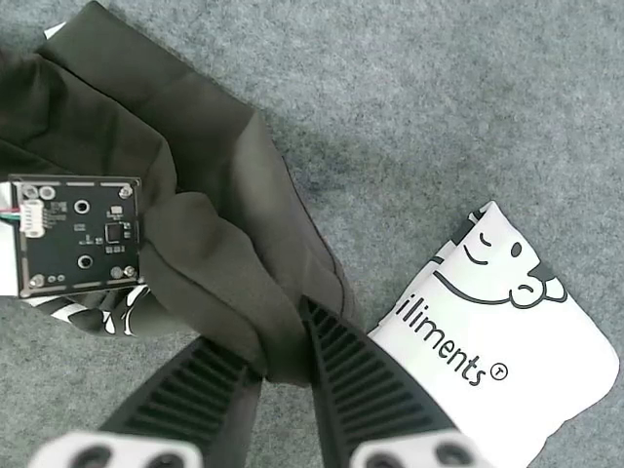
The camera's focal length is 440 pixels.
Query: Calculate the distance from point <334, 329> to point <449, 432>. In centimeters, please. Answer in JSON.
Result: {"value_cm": 4.5}
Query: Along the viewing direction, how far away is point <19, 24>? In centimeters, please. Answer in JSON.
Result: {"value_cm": 24.5}
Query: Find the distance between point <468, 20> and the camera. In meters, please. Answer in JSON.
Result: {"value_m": 0.299}
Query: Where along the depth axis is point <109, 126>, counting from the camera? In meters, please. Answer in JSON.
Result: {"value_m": 0.245}
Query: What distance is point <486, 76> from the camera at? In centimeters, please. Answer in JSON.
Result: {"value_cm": 30.5}
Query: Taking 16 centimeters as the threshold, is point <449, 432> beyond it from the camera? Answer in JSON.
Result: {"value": false}
